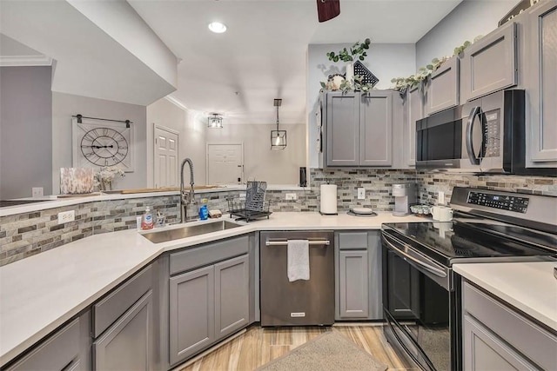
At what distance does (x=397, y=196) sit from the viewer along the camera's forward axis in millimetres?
2520

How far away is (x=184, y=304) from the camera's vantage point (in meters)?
1.66

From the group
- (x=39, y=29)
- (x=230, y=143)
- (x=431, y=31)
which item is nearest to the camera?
(x=39, y=29)

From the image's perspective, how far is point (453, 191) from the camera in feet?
6.17

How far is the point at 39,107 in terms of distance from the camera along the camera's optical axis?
2.97 metres

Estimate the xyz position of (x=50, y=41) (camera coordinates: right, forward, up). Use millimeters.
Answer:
(-1780, 1909, 1126)

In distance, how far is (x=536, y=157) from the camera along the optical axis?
1.14 meters

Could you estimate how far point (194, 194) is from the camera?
230 cm

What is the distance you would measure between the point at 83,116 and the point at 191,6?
7.52 feet

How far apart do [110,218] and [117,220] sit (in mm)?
49

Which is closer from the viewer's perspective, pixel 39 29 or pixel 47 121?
pixel 39 29

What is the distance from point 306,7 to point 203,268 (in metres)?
2.24

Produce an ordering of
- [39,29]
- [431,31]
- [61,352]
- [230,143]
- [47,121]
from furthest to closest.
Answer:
[230,143] → [47,121] → [431,31] → [39,29] → [61,352]

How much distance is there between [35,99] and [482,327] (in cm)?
457

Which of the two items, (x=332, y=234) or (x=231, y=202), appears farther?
(x=231, y=202)

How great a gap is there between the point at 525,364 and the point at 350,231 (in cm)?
129

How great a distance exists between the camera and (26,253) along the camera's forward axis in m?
1.33

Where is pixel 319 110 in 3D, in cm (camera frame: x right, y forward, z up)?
(42, 249, 76)

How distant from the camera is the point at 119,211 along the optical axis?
191 centimetres

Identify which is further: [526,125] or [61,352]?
[526,125]

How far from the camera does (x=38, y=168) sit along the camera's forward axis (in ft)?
9.75

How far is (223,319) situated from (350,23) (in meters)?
2.82

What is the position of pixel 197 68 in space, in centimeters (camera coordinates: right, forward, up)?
(-106, 324, 155)
